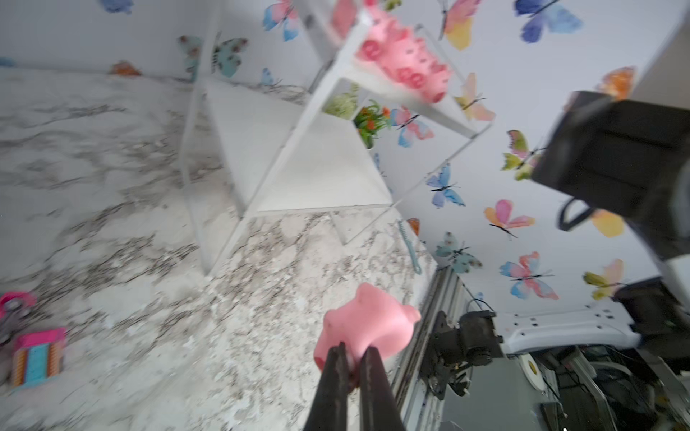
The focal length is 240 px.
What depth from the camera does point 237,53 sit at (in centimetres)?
53.7

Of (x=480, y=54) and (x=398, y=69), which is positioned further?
(x=480, y=54)

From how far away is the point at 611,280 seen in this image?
24.61 inches

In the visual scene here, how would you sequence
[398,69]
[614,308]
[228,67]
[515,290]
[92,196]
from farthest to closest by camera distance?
1. [515,290]
2. [228,67]
3. [614,308]
4. [92,196]
5. [398,69]

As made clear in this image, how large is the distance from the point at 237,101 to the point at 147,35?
23.8 centimetres

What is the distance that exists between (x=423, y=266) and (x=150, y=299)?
0.64m

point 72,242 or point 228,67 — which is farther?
point 228,67

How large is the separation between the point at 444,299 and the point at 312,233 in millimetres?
453

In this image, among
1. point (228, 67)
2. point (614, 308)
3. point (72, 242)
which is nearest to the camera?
point (72, 242)

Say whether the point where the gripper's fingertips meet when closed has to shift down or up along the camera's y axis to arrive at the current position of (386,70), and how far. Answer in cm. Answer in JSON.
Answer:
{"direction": "up", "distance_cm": 15.7}

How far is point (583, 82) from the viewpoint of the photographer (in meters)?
0.52

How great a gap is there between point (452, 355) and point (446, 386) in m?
0.07

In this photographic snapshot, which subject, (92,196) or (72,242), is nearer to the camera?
(72,242)

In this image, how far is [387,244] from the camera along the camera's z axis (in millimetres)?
670

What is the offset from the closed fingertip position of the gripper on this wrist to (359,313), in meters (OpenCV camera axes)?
(0.004, -0.014, 0.006)

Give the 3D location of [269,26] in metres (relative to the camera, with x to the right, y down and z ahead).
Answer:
(-0.176, -0.405, 0.538)

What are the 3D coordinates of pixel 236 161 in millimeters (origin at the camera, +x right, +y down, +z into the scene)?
(-129, -63, 278)

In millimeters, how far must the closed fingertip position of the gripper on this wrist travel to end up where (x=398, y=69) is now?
184

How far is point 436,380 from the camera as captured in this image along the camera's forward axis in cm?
51.4

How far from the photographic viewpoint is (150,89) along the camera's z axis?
0.45 m

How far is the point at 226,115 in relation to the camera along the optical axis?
0.30 meters

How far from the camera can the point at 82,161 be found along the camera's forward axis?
0.33 meters

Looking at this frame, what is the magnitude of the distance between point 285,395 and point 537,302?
0.77 m

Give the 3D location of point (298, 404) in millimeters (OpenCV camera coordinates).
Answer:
(-71, 246, 344)

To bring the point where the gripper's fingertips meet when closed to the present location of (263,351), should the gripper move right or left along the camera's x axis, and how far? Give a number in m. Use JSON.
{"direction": "left", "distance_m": 0.122}

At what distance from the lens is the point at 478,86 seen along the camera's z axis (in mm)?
608

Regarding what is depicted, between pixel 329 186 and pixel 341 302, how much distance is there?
0.758ft
